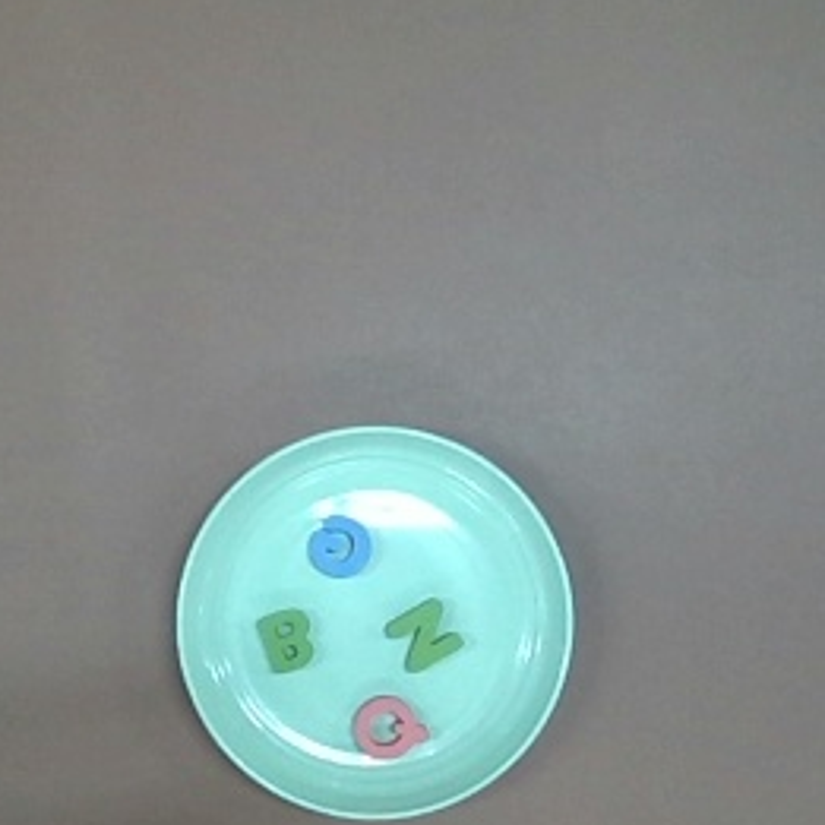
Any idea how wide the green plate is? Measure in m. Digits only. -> 0.196
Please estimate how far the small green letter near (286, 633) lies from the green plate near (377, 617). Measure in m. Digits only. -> 0.048
